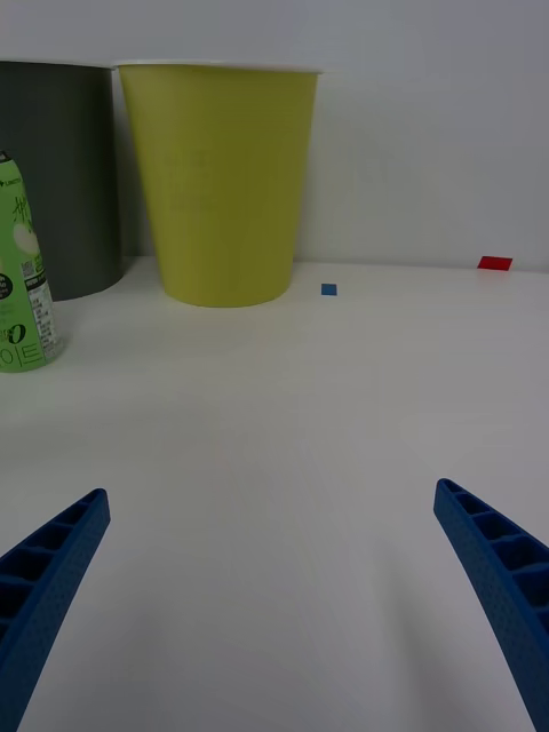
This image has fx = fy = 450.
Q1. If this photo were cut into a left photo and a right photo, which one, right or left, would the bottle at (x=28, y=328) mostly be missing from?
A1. right

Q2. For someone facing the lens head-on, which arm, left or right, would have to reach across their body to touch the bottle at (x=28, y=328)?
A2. left

